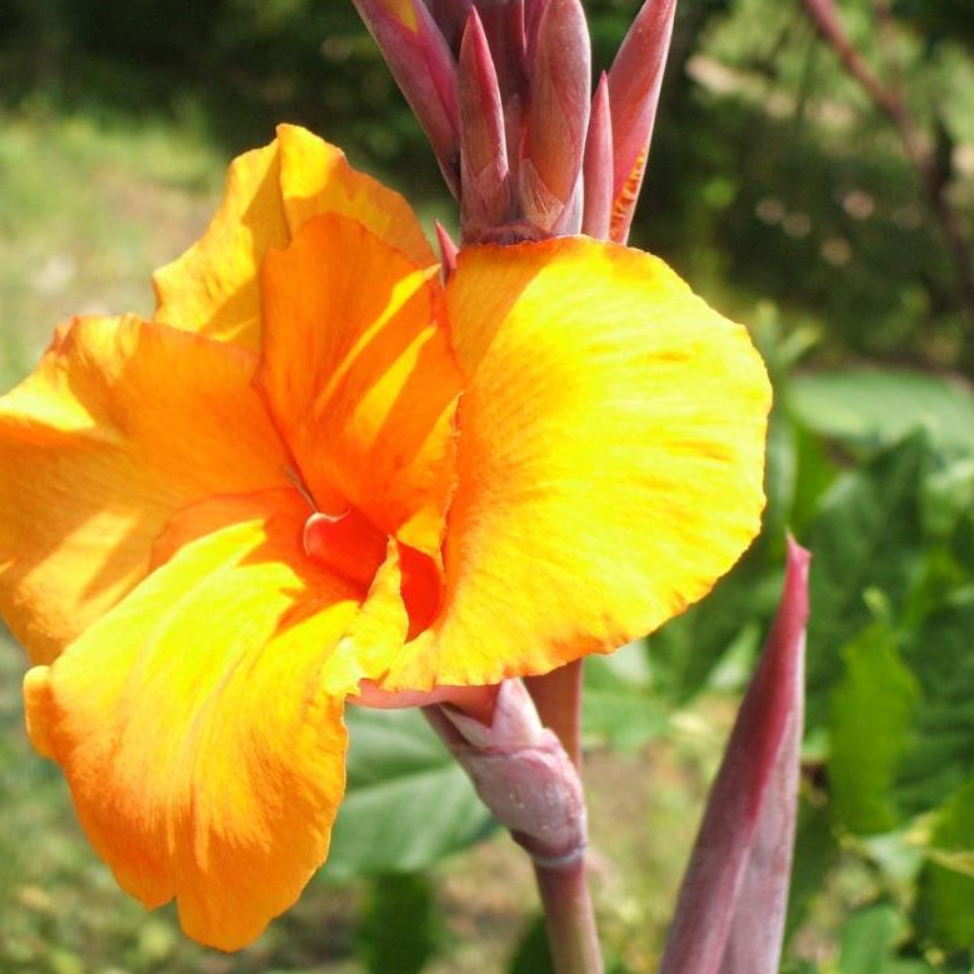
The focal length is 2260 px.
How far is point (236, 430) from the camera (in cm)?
30.8
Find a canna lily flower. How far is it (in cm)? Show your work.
Pixel: (333, 505)
Edges: (25, 684), (704, 306)
Apparent size = sqrt((704 - 25)**2 + (684 - 306)**2) = 777 px
True size ~ 9.7 cm
Depth = focal length * true size / apparent size = 2260 * 9.7 / 777 = 28.2 cm
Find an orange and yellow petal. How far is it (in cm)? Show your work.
Pixel: (585, 459)
Edges: (528, 670), (643, 254)
Apparent size = sqrt((643 - 528)**2 + (670 - 254)**2) = 432 px
True size ~ 5.1 cm
Depth = focal length * true size / apparent size = 2260 * 5.1 / 432 = 26.7 cm
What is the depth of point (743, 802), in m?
0.313
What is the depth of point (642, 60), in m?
0.286
